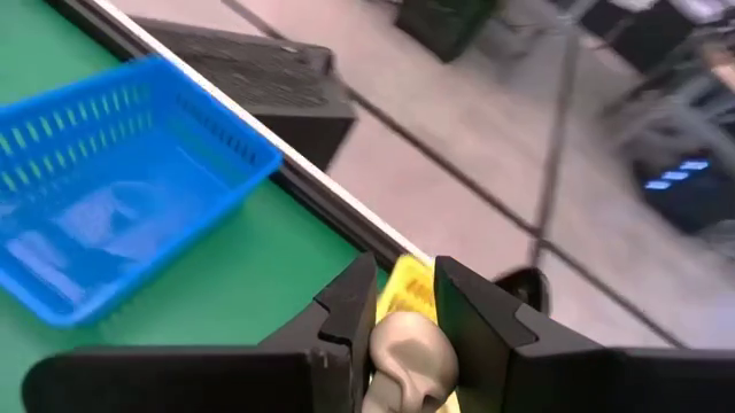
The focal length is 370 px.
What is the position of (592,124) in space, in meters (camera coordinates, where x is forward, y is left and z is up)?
(2.533, -1.513, 0.575)

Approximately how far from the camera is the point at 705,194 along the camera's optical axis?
206.7 centimetres

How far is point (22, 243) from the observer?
20.2cm

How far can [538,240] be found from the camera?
1.57 m

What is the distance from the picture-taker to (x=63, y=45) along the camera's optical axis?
11.20 inches

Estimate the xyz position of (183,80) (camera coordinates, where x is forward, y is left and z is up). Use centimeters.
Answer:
(24.8, 12.7, 8.6)

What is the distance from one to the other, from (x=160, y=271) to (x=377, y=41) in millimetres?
1974

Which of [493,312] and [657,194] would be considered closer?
[493,312]

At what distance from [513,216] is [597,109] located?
5.847 feet

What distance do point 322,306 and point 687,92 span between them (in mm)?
2801

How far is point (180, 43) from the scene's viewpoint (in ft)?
2.27

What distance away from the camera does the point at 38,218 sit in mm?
213

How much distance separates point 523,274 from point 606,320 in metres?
1.41

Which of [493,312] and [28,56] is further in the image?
[28,56]

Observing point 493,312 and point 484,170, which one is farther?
point 484,170

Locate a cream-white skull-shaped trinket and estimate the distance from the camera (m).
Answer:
(409,352), 0.078 m

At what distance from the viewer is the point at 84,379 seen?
3.5 centimetres

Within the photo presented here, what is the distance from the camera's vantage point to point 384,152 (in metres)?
1.48
